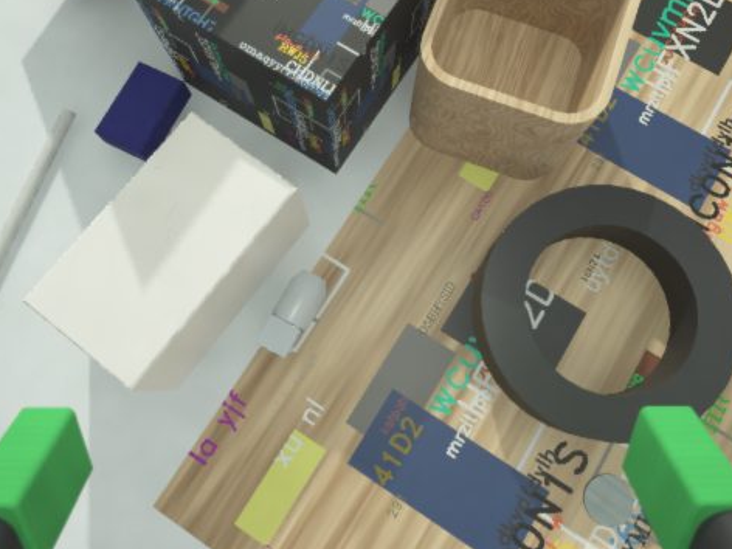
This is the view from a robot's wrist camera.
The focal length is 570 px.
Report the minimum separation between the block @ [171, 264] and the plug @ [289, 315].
11 millimetres
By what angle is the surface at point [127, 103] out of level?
0 deg
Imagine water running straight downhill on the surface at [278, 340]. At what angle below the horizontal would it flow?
0 deg
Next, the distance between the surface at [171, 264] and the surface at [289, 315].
59 millimetres
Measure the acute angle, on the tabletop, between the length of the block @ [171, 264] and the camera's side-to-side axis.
53 deg
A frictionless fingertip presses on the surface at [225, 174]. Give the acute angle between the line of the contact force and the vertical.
0 deg
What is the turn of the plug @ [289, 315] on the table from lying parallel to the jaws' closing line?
62 deg
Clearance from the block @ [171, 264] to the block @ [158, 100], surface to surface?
29 millimetres
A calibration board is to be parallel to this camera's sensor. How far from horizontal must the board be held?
11 deg
